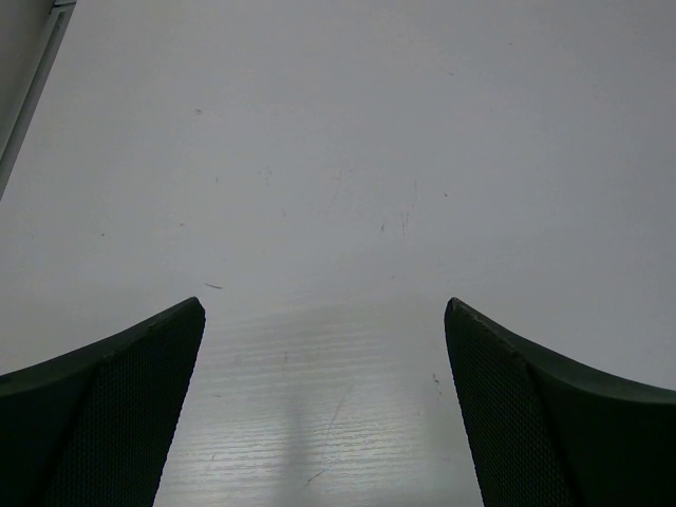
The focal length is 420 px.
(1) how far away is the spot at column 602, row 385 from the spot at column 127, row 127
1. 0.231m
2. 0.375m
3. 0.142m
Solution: 2.
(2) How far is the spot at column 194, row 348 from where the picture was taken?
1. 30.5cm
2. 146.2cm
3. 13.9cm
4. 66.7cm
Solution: 3.
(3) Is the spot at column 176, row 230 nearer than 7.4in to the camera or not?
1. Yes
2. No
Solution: 2.
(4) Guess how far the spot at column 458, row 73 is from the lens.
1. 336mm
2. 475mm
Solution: 1.
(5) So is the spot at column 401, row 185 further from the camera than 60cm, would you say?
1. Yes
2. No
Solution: 2.
